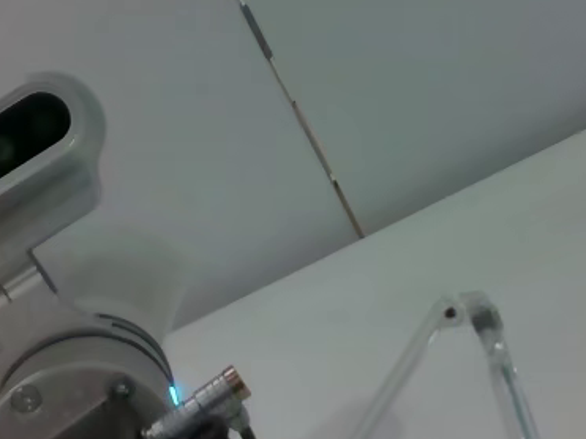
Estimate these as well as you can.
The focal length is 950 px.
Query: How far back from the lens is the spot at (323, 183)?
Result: The spot at (323, 183) sits about 73.2 centimeters away.
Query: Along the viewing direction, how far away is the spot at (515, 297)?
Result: It's roughly 58.4 centimeters from the lens.
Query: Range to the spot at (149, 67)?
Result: Roughly 67.7 centimeters.
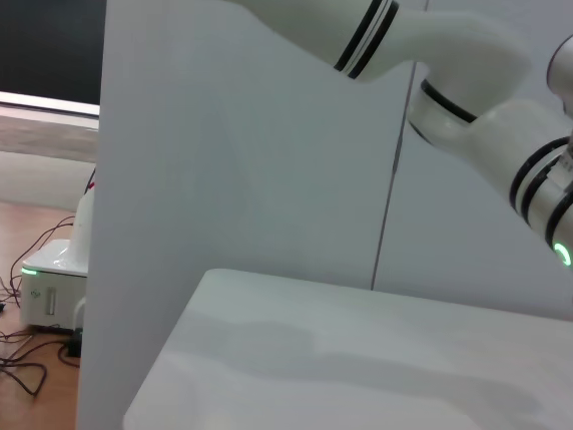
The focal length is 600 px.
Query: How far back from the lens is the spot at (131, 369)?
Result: The spot at (131, 369) sits about 83.9 centimeters away.
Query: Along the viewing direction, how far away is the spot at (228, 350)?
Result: It's roughly 54.7 centimeters from the lens.
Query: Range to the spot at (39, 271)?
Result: Roughly 191.6 centimeters.
